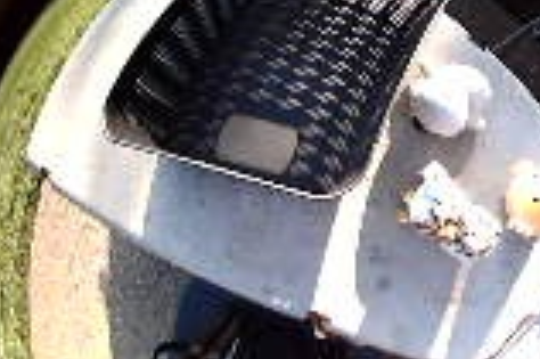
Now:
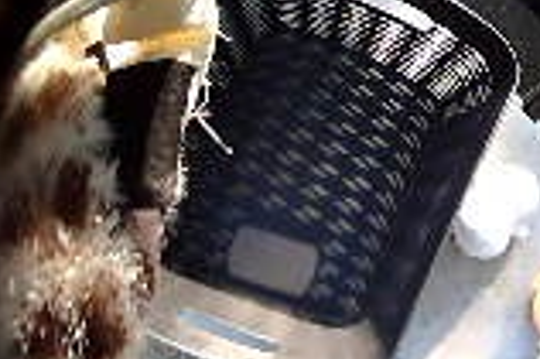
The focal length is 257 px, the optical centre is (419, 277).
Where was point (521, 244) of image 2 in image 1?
[482, 137]
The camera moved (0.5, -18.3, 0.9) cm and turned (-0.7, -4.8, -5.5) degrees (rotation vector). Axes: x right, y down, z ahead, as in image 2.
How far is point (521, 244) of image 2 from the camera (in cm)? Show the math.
Same point in image 1: (482, 137)
Lens distortion: too large to triangulate
Depth by eye ~ 40.4 cm
